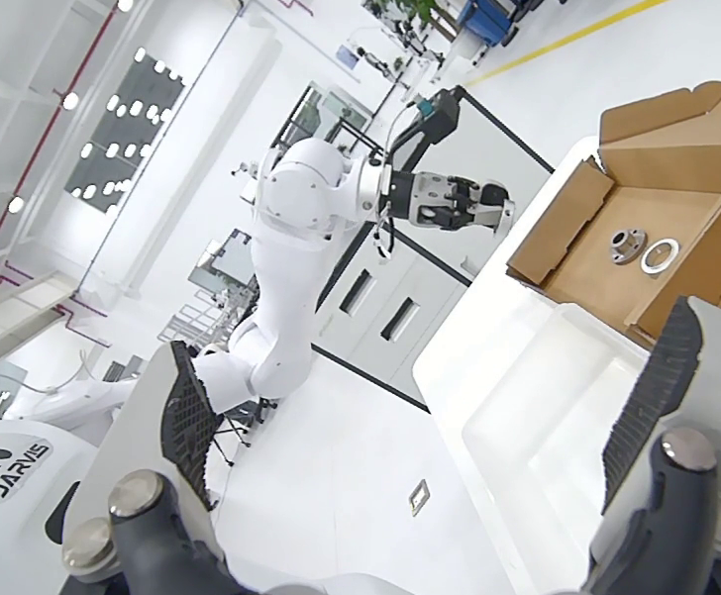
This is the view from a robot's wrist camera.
<question>Depth ordering question: pixel 412,48 in front of pixel 650,87 relative to the camera? Reply YES or NO.</question>
<answer>NO.</answer>
<question>How much distance separates the camera from pixel 303,439 (m)? Roughly is fine. Number only.</question>
<answer>4.0</answer>
<question>Please report the distance between the lens and pixel 448,34. (Unit: m) Roughly is fine. Number only.</question>
<answer>5.4</answer>
<question>What distance is pixel 330,28 from the camera at (m)? Roughly is fine. Number only.</question>
<answer>5.6</answer>
<question>What distance is pixel 198,304 from the camera at (m)? Roughly is fine. Number only.</question>
<answer>6.3</answer>
<question>How far away does pixel 398,463 sit from the point where this was shot (m)? Roughly is fine. Number only.</question>
<answer>2.5</answer>
<question>How distant is pixel 330,28 from pixel 650,87 (m)? Roughly is fine. Number only.</question>
<answer>4.3</answer>
